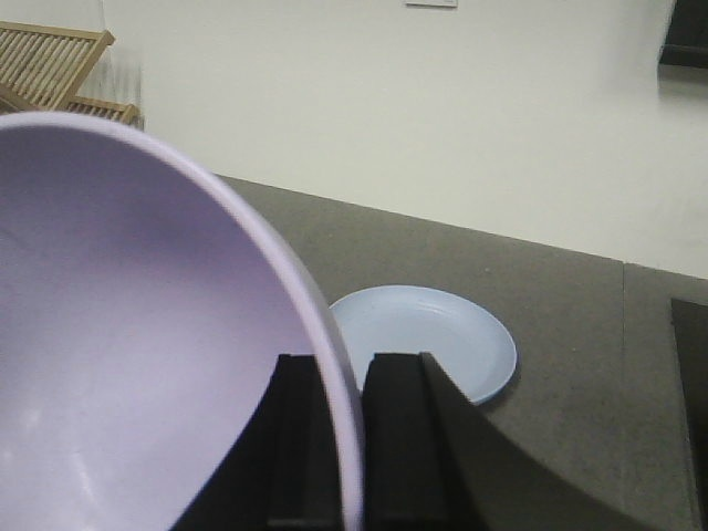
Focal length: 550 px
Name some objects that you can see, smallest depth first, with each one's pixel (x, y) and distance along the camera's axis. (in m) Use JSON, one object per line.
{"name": "light blue plate", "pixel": [474, 349], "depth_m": 0.634}
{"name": "wooden dish rack", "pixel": [42, 68], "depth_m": 1.144}

